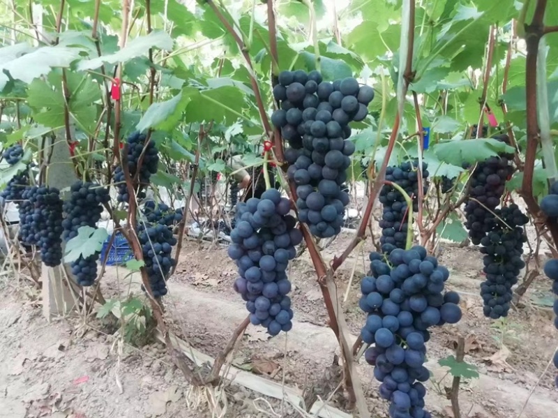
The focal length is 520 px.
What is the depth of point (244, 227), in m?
0.705
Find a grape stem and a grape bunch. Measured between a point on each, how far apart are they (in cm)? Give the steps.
Grape stem: pixel (409, 211), depth ~ 71.0 cm
Grape bunch: pixel (319, 142), depth ~ 66.3 cm
Gap in the image plane ~ 15.5 cm
Depth gap = 71.0 - 66.3 = 4.7 cm
Total distance = sqrt(gap in the image plane**2 + depth gap**2) = sqrt(15.5**2 + 4.7**2) = 16.2 cm
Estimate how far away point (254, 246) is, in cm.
72.1
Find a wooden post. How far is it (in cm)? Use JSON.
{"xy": [56, 275], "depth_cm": 138.7}
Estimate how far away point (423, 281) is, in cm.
65.8
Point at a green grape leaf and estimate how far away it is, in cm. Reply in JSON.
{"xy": [131, 50], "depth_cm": 80.9}
